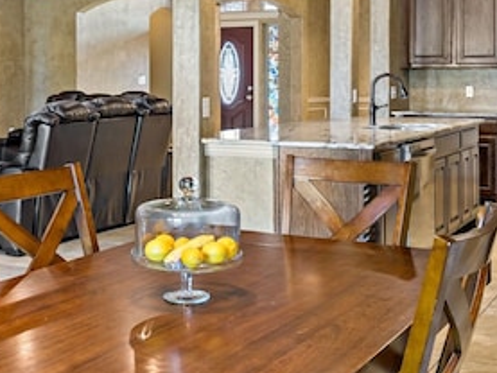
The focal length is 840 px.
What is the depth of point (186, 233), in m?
1.874
